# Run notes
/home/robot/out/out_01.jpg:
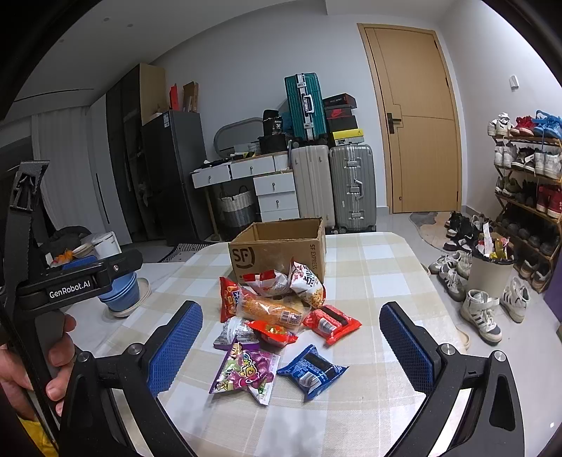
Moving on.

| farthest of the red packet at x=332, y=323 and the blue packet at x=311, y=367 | The red packet |
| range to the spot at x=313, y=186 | 206.4 cm |
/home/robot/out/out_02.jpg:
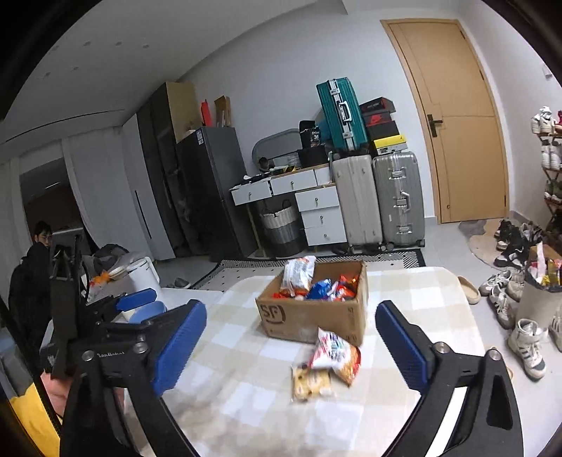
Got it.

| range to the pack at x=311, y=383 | 32.0 cm |
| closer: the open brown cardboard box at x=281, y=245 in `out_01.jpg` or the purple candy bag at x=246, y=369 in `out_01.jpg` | The purple candy bag |
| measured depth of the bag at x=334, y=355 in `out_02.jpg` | 31.7 cm |
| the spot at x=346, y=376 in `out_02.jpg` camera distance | 30.7 cm |
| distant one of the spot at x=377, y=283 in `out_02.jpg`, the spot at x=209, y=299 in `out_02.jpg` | The spot at x=209, y=299 in `out_02.jpg` |
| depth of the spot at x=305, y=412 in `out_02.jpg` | 27.6 cm |
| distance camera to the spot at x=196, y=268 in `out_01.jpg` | 67.0 cm |
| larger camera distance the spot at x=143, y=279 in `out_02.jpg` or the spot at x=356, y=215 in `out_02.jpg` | The spot at x=356, y=215 in `out_02.jpg` |
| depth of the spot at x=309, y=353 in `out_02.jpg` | 40.6 cm |
